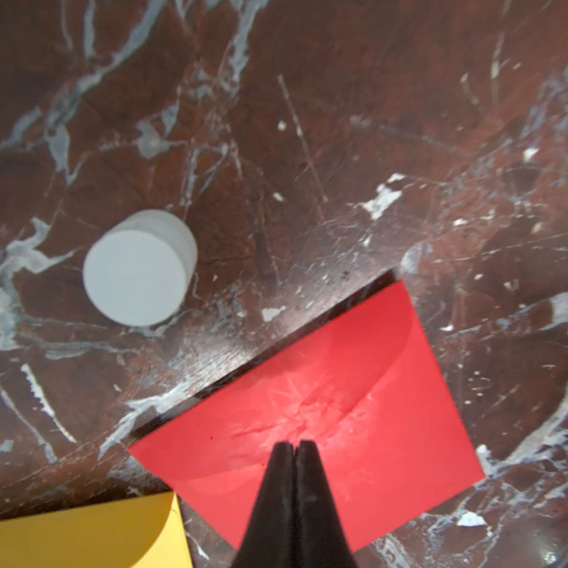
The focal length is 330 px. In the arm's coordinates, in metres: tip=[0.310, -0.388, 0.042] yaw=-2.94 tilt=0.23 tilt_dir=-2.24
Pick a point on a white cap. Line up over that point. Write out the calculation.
White cap: pixel (141, 261)
Where the gripper would land: (282, 396)
Offset right in the picture: about -0.036 m
Offset up in the picture: about 0.055 m
Picture right, in the arm's axes = (cos(yaw), sin(yaw)) = (cos(-2.94), sin(-2.94)) = (-0.980, -0.200)
Picture up, in the arm's axes = (-sin(yaw), cos(yaw)) = (0.200, -0.980)
Move = offset right * picture right + offset up * picture up = -0.036 * (-0.980, -0.200) + 0.055 * (0.200, -0.980) = (0.046, -0.047) m
Goal = tip + move = (0.310, -0.388) + (0.046, -0.047) = (0.356, -0.435) m
Distance to move = sqrt(0.046^2 + (-0.047)^2) = 0.066 m
Lined up before moving (within 0.02 m)? 0.066 >= 0.02, so no
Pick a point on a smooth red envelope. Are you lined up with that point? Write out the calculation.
Smooth red envelope: pixel (351, 390)
Where the gripper would land: (282, 396)
Offset right in the picture: about 0.026 m
Offset up in the picture: about 0.001 m
Picture right, in the arm's axes = (cos(yaw), sin(yaw)) = (cos(-2.94), sin(-2.94)) = (-0.980, -0.200)
Picture up, in the arm's axes = (-sin(yaw), cos(yaw)) = (0.200, -0.980)
Move = offset right * picture right + offset up * picture up = 0.026 * (-0.980, -0.200) + 0.001 * (0.200, -0.980) = (-0.025, -0.006) m
Goal = tip + move = (0.310, -0.388) + (-0.025, -0.006) = (0.285, -0.394) m
Distance to move = sqrt((-0.025)^2 + (-0.006)^2) = 0.026 m
Lined up (within 0.02 m)? 0.026 >= 0.02, so no
